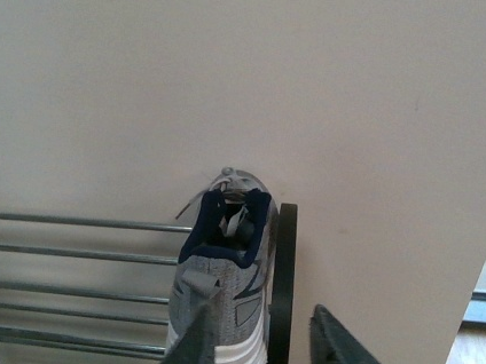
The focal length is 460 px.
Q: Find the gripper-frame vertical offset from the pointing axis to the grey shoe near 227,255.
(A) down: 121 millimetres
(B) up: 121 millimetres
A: A
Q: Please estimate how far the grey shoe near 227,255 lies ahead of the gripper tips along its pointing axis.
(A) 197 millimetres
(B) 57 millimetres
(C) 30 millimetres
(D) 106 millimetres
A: A
